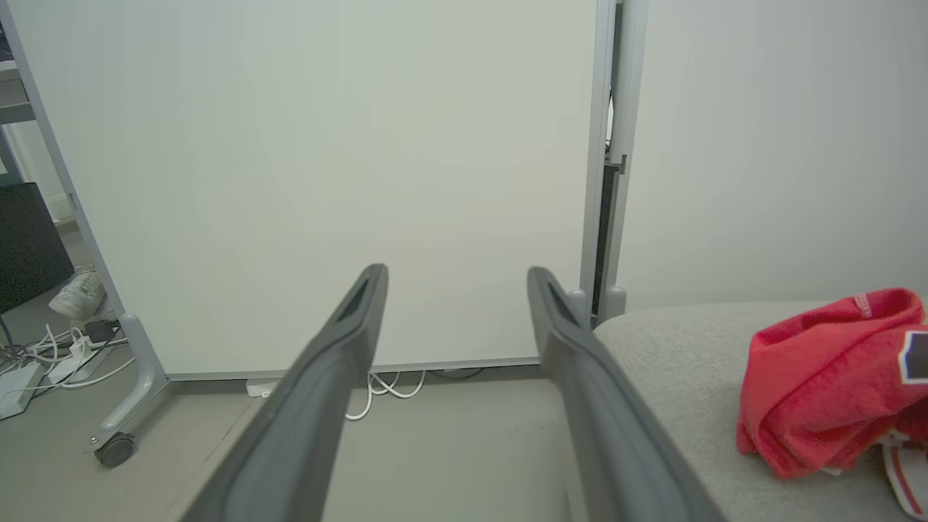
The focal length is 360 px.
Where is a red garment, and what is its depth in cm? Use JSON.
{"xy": [826, 396], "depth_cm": 19.5}
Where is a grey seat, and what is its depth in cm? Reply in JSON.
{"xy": [678, 346], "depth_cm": 36.9}
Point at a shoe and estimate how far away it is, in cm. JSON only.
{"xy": [75, 303], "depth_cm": 105.7}
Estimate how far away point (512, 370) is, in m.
0.870
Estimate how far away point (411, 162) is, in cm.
62.6
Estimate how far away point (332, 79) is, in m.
0.575
